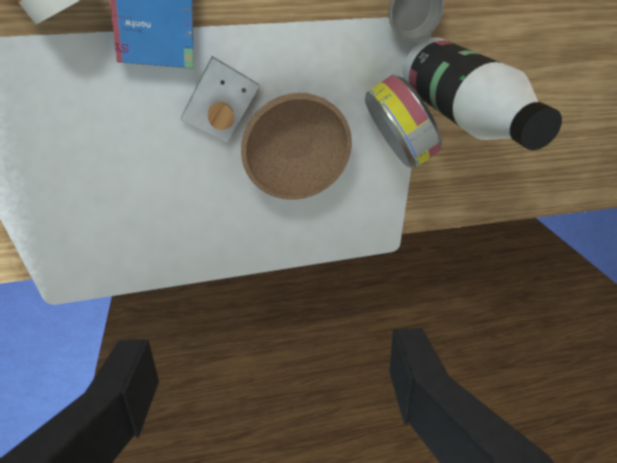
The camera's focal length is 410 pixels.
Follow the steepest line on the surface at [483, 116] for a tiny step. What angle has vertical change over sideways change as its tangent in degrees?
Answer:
66
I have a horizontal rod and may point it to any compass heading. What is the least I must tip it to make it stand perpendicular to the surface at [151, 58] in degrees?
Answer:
90
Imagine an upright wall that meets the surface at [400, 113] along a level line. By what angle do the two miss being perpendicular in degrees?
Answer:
42
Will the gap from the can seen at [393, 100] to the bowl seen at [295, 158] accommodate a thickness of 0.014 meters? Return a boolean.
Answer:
true
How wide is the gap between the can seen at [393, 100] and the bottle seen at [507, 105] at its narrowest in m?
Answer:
0.010
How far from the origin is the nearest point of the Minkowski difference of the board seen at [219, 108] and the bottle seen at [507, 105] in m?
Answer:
0.143
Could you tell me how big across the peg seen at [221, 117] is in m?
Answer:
0.024
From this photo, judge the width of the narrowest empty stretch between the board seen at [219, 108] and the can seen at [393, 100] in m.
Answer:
0.098
